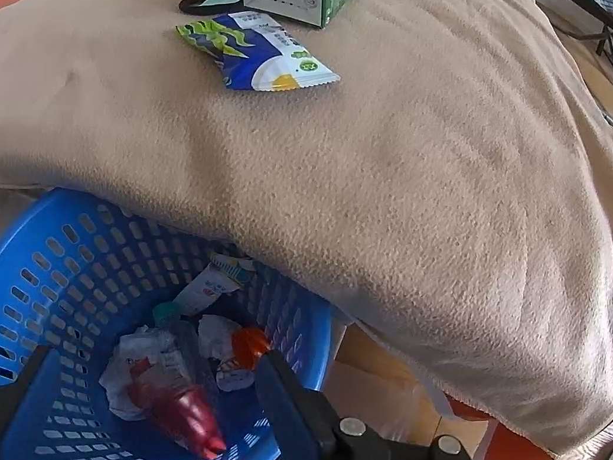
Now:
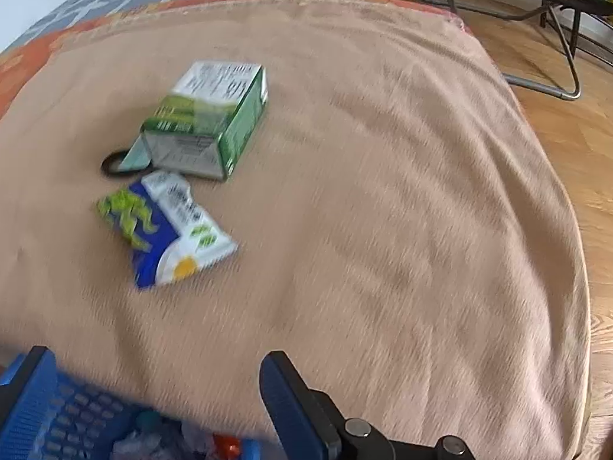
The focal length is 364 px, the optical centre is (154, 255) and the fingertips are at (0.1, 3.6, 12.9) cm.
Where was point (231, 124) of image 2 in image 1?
out of view
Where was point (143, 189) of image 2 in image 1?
[231, 21]
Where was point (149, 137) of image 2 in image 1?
out of view
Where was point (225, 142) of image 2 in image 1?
out of view
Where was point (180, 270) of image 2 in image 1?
[279, 83]
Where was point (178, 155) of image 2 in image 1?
out of view
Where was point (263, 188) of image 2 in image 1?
[358, 45]
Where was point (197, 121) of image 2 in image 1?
out of view
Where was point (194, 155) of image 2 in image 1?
out of view
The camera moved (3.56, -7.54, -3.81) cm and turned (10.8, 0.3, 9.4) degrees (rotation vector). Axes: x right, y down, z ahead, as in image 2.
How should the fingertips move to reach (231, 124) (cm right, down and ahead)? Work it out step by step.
Match in image 1: out of view, so can't triangulate
Estimated depth ≈ 23.3 cm
Right of the camera ≈ 5.3 cm
Down from the camera ≈ -8.9 cm
Offset = (right, down, depth) − fingertips = (5.3, -8.9, 23.3) − (0.1, 3.6, 12.9) = (5.2, -12.5, 10.4) cm
Between the fingers? no
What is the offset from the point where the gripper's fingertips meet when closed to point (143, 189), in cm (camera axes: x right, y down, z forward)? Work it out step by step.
Match in image 1: (231, 21)
Lens distortion: too large to triangulate
Estimated depth ≈ 27.4 cm
Right of the camera = (x − centre x) × depth / focal length = (143 − 154) × 27.4 / 364 = -0.8 cm
Down from the camera = (y − centre y) × depth / focal length = (189 − 255) × 27.4 / 364 = -5.0 cm
Offset = (right, down, depth) − fingertips = (-0.8, -5.0, 27.4) − (0.1, 3.6, 12.9) = (-0.9, -8.6, 14.5) cm
Between the fingers? no
